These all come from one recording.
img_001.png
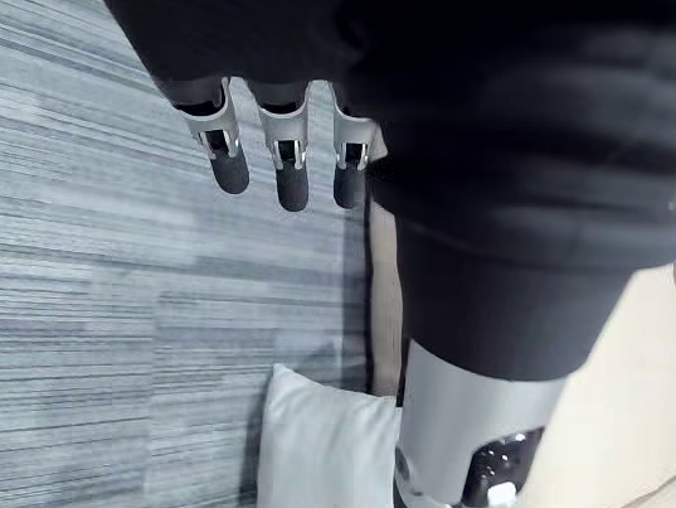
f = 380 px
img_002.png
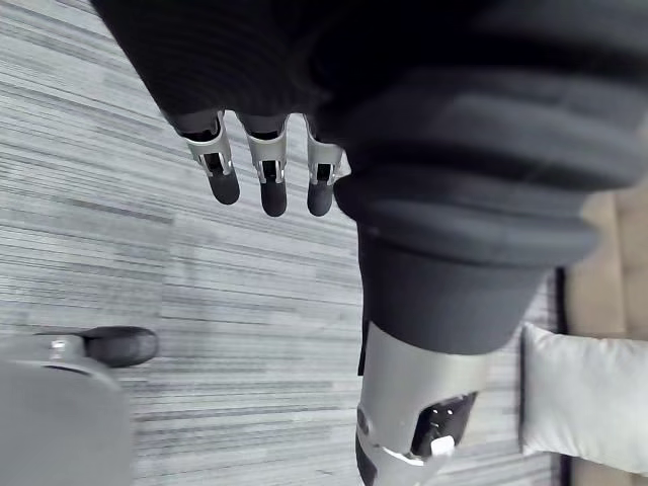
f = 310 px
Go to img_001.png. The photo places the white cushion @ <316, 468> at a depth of 0.522 metres.
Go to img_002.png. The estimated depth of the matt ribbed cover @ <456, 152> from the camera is 0.050 metres.
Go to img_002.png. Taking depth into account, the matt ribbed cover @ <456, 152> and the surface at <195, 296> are 0.610 metres apart.
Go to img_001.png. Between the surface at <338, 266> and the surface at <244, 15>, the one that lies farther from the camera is the surface at <338, 266>.
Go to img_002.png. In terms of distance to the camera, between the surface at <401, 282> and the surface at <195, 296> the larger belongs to the surface at <195, 296>.
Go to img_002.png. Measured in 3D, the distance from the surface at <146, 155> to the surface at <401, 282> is 0.647 metres.
